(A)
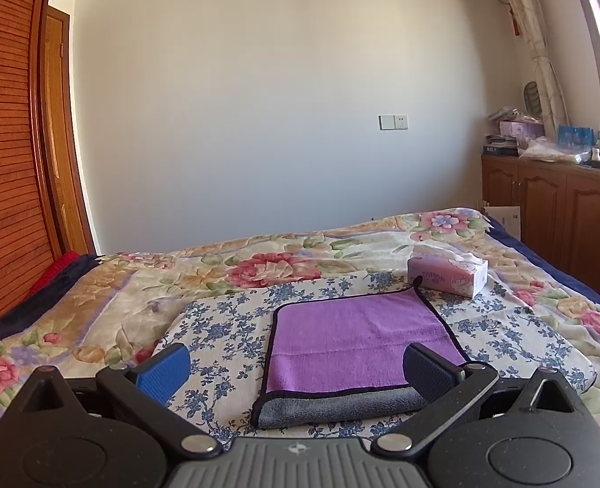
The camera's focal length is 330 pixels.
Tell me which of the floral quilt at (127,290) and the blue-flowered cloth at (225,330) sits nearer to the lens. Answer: The blue-flowered cloth, by the look of it.
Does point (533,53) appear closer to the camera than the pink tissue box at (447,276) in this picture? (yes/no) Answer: no
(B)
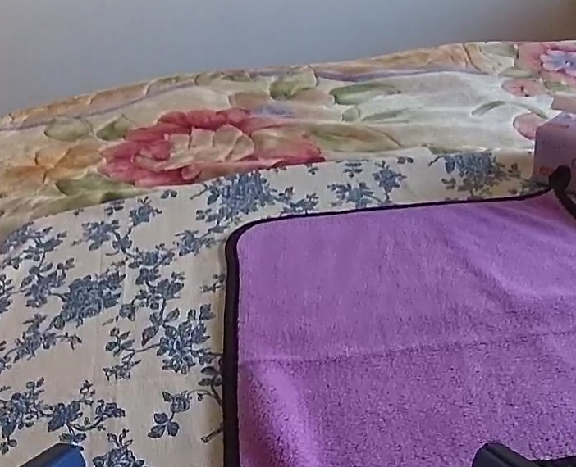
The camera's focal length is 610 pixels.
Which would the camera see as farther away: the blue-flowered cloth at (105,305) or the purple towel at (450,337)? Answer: That would be the blue-flowered cloth.
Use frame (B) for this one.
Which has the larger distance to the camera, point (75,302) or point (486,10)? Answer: The farther one is point (486,10).
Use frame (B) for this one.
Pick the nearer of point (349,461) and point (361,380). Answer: It's point (349,461).
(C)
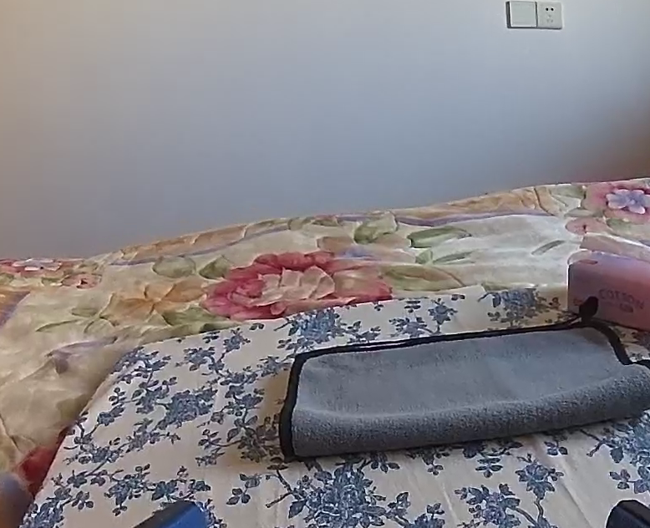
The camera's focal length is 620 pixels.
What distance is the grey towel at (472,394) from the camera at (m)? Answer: Roughly 0.49 m from the viewpoint.
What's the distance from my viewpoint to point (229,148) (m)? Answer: Its depth is about 1.87 m.
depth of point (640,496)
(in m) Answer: 0.35 m or so.
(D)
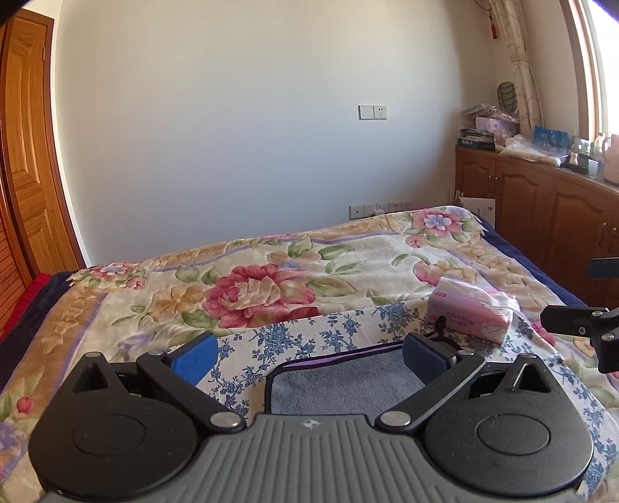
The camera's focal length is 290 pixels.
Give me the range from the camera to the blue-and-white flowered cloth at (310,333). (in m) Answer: The depth is 0.51 m.
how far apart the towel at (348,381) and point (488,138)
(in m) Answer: It comes to 1.68 m.
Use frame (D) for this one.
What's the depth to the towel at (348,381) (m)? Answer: It's 0.39 m away.
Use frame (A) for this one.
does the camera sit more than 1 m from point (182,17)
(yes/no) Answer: yes
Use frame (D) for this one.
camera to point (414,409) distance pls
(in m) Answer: Its depth is about 0.06 m.
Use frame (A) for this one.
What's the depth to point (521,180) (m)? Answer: Point (521,180) sits about 1.49 m away.
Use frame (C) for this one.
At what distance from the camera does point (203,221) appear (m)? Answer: Depth: 1.94 m.
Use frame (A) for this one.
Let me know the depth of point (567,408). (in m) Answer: 0.06 m or so.
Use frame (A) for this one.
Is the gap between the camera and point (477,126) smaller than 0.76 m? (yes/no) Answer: no
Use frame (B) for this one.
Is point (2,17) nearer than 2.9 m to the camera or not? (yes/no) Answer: yes
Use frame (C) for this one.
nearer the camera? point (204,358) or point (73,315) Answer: Point (204,358), by the look of it.
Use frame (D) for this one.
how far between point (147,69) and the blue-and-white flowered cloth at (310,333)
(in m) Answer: Approximately 1.66 m.
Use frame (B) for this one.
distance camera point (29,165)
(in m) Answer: Approximately 0.77 m.
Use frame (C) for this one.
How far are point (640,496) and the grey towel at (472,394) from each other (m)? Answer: ~0.17 m
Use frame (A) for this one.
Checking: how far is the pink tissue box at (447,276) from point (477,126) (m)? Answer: I get 1.70 m.
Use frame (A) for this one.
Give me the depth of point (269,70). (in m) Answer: Maybe 1.72 m.
